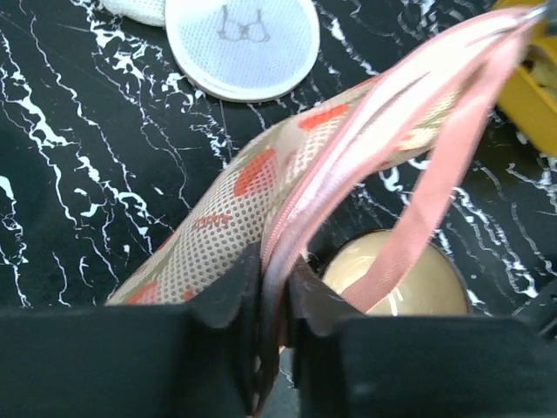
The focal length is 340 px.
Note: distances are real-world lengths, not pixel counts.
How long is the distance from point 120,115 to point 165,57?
0.077 meters

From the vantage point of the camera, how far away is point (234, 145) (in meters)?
0.338

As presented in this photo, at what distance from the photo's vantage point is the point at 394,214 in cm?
34.5

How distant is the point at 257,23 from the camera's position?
365mm

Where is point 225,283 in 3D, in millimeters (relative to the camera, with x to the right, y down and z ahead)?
(-15, 19, 92)

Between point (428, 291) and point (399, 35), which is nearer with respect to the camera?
point (428, 291)

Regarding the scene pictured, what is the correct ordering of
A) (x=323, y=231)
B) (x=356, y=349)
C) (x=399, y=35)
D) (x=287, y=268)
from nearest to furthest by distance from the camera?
(x=356, y=349) < (x=287, y=268) < (x=323, y=231) < (x=399, y=35)

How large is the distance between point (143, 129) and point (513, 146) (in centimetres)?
40.5

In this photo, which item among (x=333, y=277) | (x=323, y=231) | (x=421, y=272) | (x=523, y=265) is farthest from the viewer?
(x=523, y=265)

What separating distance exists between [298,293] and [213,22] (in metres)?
0.347

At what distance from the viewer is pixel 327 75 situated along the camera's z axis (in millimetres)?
370

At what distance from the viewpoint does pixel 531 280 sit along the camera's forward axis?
13.84 inches

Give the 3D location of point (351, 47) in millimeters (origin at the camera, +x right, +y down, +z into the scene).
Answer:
(81, -186, 382)

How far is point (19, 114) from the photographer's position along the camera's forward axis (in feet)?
1.034

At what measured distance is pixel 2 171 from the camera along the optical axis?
30.2cm

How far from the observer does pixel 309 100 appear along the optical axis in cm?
36.0

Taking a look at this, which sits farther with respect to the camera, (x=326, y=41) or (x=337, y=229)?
(x=326, y=41)

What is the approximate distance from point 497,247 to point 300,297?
1.149ft

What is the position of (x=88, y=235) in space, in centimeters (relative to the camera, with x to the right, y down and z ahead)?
(-17.1, 2.1, 30.1)

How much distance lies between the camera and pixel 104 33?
0.344 metres

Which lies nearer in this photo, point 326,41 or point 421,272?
point 421,272

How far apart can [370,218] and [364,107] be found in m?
0.232

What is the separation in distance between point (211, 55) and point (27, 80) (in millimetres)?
177
